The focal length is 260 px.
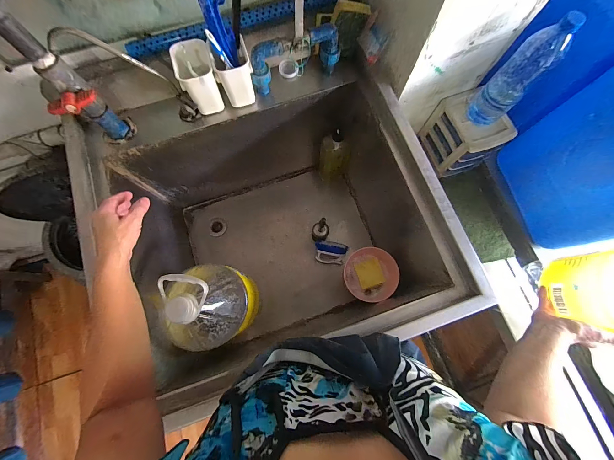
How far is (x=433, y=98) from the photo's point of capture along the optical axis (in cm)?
67.3

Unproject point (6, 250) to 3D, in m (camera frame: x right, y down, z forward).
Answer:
(-1.415, 0.096, 1.231)

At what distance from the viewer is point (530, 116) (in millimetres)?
669

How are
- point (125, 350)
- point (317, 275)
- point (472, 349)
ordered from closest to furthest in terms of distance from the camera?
1. point (125, 350)
2. point (317, 275)
3. point (472, 349)

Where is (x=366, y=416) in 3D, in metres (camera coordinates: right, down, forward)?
(0.053, 0.167, 0.234)

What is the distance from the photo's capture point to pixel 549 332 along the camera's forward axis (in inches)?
18.26

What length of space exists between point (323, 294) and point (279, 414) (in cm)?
67.3

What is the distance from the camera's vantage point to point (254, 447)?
21.9cm

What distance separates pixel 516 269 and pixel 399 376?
2.199 ft

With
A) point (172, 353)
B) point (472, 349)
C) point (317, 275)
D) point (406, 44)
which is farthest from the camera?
point (472, 349)

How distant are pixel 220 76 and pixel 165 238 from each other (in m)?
0.475

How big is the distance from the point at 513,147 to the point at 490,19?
14.65 inches

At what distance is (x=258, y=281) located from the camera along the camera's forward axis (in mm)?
898

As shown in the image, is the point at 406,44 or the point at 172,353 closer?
the point at 406,44

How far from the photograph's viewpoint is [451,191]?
788 mm

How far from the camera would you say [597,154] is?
542 millimetres

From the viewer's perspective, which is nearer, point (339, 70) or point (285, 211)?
point (339, 70)

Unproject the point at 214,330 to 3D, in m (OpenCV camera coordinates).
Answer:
(-0.188, 0.205, 0.532)

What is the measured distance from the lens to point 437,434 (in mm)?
214

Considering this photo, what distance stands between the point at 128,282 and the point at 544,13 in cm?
100.5

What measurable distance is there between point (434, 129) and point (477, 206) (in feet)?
0.846

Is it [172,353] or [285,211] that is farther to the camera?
[285,211]

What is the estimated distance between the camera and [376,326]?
50.0cm
